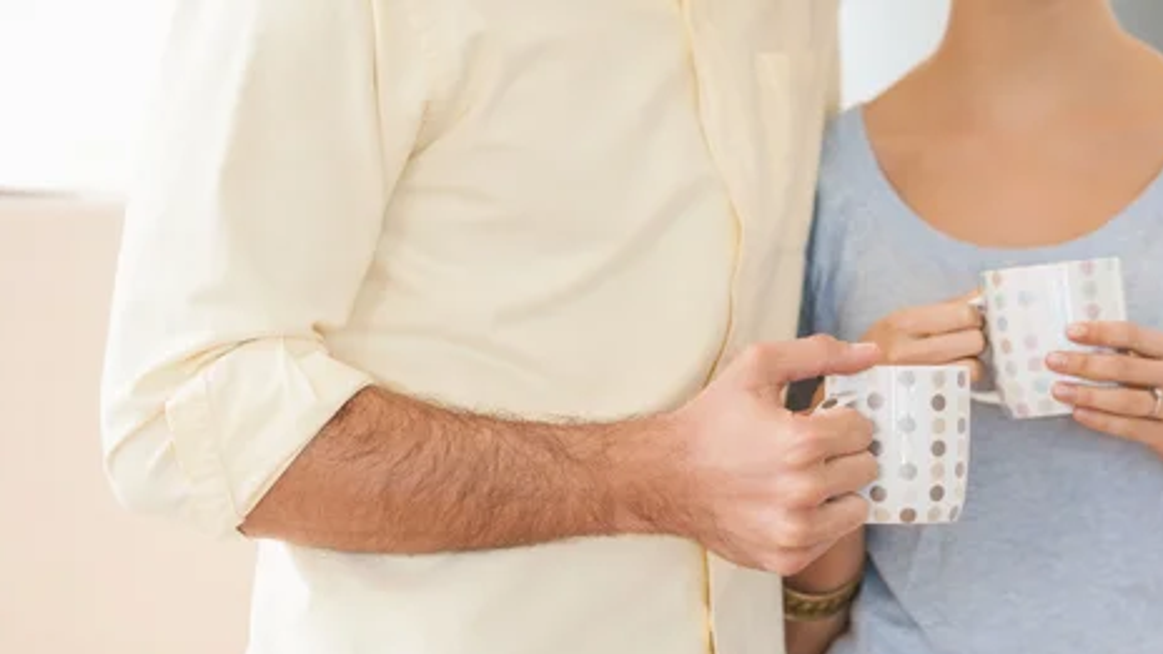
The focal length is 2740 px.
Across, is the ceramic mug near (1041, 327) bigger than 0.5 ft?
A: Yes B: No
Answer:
B: No
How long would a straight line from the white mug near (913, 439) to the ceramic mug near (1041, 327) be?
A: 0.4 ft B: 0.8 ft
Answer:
A: 0.4 ft
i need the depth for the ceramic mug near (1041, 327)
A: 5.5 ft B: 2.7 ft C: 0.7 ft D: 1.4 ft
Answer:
A: 5.5 ft
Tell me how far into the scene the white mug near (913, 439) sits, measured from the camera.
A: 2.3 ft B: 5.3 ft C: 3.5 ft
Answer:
B: 5.3 ft
